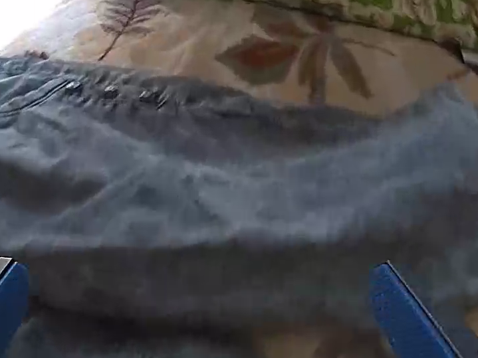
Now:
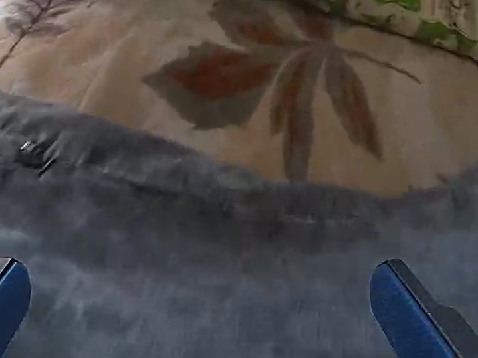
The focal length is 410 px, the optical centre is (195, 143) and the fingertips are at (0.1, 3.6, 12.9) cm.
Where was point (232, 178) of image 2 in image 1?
[280, 105]
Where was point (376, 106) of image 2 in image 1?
[366, 70]
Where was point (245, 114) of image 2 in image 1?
[282, 76]
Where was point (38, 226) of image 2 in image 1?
[162, 135]
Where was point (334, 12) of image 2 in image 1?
[334, 16]
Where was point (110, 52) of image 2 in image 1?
[189, 42]
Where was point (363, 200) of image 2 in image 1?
[361, 116]
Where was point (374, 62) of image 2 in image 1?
[363, 45]
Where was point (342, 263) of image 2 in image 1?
[351, 153]
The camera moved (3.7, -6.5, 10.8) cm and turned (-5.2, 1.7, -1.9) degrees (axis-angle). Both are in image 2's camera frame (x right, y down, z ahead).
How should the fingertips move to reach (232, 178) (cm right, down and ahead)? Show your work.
In image 1: (280, 105)
Lens distortion: small
With the camera's turn undone = (280, 105) rotated by (5.2, -1.7, 1.9) degrees = (270, 70)
Disparity in y = 70 - 178 = -108 px
Pixels from centre = 70 - 143 = -73 px
Depth = (focal length × move down - pixels from centre × move ahead) / disparity = (410 × (-6.5) - (-73) × 10.8) / (-108) = (-2665 - (-788.4)) / (-108) = -1876.6 / (-108) = 17.4 cm
Right of the camera = (x - centre x) × depth / focal length = (232 - 195) × 17.4 / 410 = 1.6 cm
Down from the camera = (y - centre y) × depth / focal length = (178 - 143) × 17.4 / 410 = 1.5 cm
Offset = (right, down, depth) - fingertips = (1.6, 1.5, 17.4) - (0.1, 3.6, 12.9) = (1.5, -2.1, 4.5) cm
Would the fingertips close on that exact spot? no
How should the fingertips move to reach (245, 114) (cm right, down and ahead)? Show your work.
In image 1: (282, 76)
Lens distortion: small
With the camera's turn undone = (282, 76) rotated by (5.2, -1.7, 1.9) degrees = (274, 40)
Disparity in y = 40 - 114 = -74 px
Pixels from centre = 40 - 143 = -103 px
Depth = (focal length × move down - pixels from centre × move ahead) / disparity = (410 × (-6.5) - (-103) × 10.8) / (-74) = (-2665 - (-1112.4)) / (-74) = -1552.6 / (-74) = 21.0 cm
Right of the camera = (x - centre x) × depth / focal length = (245 - 195) × 21.0 / 410 = 2.6 cm
Down from the camera = (y - centre y) × depth / focal length = (114 - 143) × 21.0 / 410 = -1.5 cm
Offset = (right, down, depth) - fingertips = (2.6, -1.5, 21.0) - (0.1, 3.6, 12.9) = (2.5, -5.1, 8.1) cm
Would the fingertips close on that exact spot? no
